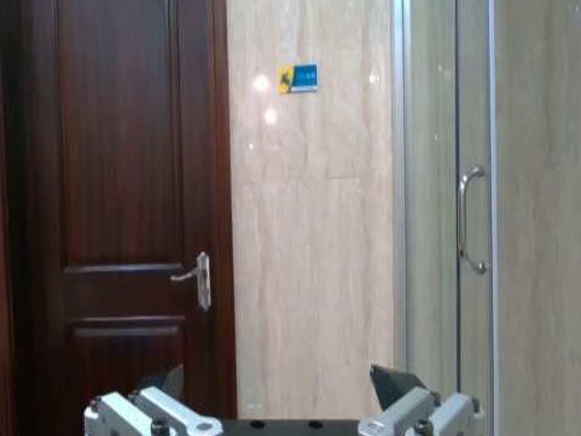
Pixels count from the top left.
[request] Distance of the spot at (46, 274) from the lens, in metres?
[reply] 1.36 m
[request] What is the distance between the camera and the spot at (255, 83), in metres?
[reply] 1.29 m
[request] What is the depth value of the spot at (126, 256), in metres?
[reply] 1.37 m
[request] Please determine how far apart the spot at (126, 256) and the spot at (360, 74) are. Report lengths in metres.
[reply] 0.94 m
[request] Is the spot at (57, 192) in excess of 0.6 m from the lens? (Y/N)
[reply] Y
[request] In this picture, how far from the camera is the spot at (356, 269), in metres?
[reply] 1.30 m
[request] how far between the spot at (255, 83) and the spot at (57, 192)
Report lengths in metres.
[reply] 0.78 m
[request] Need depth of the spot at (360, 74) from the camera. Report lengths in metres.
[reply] 1.30 m
